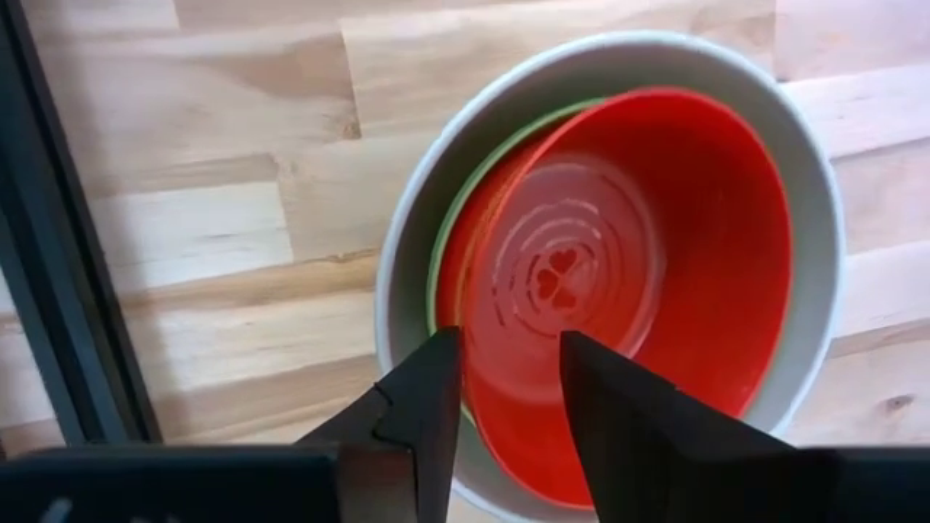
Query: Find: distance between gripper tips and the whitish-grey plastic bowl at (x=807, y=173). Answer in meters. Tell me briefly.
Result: Close to 0.132 m.
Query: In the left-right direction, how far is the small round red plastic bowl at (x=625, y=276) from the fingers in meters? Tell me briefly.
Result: Approximately 0.050 m right.
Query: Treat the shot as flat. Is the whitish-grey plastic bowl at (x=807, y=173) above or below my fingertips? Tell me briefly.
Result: In the shot, the whitish-grey plastic bowl at (x=807, y=173) is above the fingertips.
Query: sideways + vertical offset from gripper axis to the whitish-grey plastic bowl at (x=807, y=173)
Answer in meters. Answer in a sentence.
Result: It's 0.108 m right and 0.030 m up in the gripper's frame.
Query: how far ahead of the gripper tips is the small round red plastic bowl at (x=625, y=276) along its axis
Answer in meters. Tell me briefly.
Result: 0.074 m ahead.
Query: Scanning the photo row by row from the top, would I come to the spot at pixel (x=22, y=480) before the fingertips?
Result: No.
